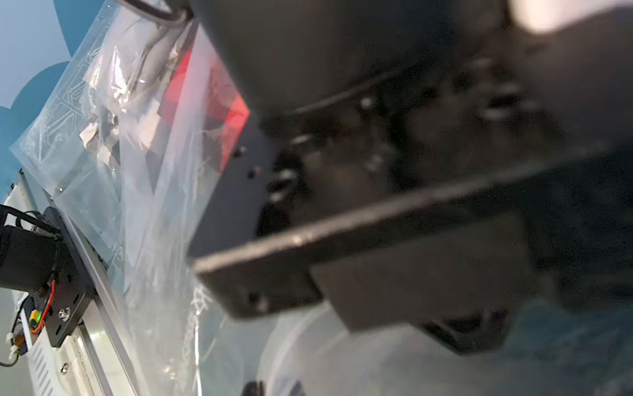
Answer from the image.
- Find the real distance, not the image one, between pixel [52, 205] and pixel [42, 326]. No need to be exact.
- Somewhere around 164 millimeters.
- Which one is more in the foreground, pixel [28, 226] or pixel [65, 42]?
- Pixel [28, 226] is nearer.
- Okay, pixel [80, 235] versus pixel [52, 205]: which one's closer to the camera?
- Pixel [80, 235], by the look of it.
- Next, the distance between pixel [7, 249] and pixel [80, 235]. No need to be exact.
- About 72 millimeters, straight-line.
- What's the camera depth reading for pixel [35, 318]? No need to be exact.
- It's roughly 400 millimeters from the lens.
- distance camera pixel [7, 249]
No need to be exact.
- Its depth is about 355 millimeters.
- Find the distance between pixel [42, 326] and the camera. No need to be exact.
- Its depth is about 386 millimeters.
